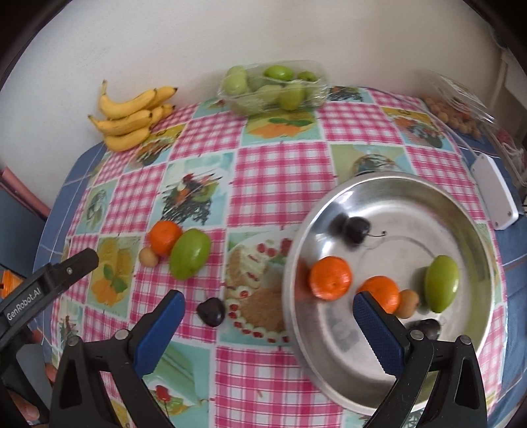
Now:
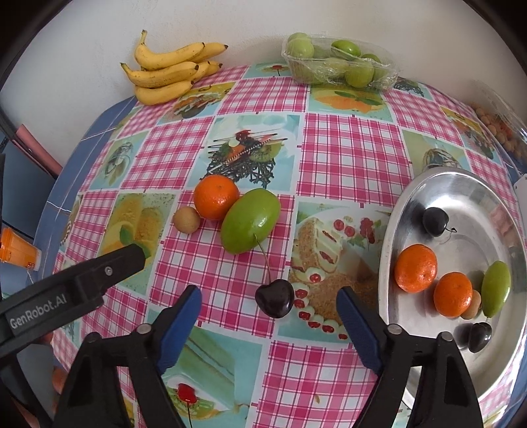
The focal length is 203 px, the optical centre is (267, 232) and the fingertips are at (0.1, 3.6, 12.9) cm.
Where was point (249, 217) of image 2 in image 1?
[185, 252]
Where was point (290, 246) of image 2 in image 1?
[223, 270]
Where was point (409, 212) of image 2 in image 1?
[323, 227]
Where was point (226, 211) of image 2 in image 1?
[171, 249]
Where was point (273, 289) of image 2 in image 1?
[206, 305]
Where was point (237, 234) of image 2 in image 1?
[179, 266]
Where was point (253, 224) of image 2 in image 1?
[188, 257]
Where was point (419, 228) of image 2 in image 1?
[341, 239]
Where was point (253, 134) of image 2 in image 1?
[195, 177]
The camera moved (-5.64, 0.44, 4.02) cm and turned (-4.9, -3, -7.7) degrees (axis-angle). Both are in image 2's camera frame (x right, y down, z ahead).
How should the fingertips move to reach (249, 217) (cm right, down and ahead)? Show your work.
In image 1: (185, 252)
Lens distortion: too large to triangulate
Depth by eye ≈ 14.4 cm
Right of the camera = (x - centre x) × depth / focal length = (249 - 267) × 14.4 / 203 = -1.3 cm
Down from the camera = (y - centre y) × depth / focal length = (217 - 232) × 14.4 / 203 = -1.1 cm
Offset = (right, down, depth) - fingertips = (-1.3, -1.1, 14.4) - (0.1, 3.6, 12.9) = (-1.4, -4.7, 1.5) cm
If I closed now, would that point be between the fingertips? no
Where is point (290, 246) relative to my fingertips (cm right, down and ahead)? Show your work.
In image 1: (223, 270)
Lens distortion: small
With the camera's turn undone = (223, 270) rotated by (4.9, 3, 7.7) degrees = (231, 247)
Disparity in x = 231 - 290 = -59 px
Pixels from centre = 231 - 267 = -36 px
Depth = (focal length × move right - pixels from centre × move ahead) / disparity = (203 × (-5.64) - (-36) × 4.02) / (-59) = (-1144.92 - (-144.72)) / (-59) = -1000.2 / (-59) = 17.0 cm
Right of the camera = (x - centre x) × depth / focal length = (290 - 267) × 17.0 / 203 = 1.9 cm
Down from the camera = (y - centre y) × depth / focal length = (246 - 232) × 17.0 / 203 = 1.2 cm
Offset = (right, down, depth) - fingertips = (1.9, 1.2, 17.0) - (0.1, 3.6, 12.9) = (1.8, -2.4, 4.1) cm
If I closed now, would that point be between the fingertips? no
